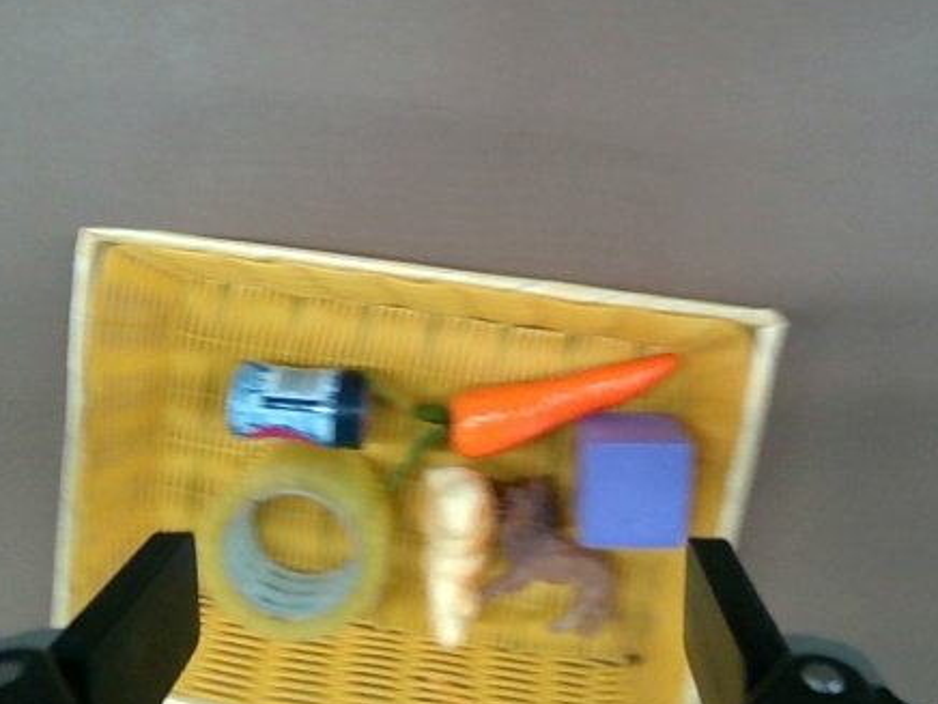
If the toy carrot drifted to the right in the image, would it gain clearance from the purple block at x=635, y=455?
No.

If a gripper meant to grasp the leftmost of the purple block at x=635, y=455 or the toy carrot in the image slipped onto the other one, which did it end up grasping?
The purple block.

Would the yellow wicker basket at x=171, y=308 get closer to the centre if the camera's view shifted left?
Yes.

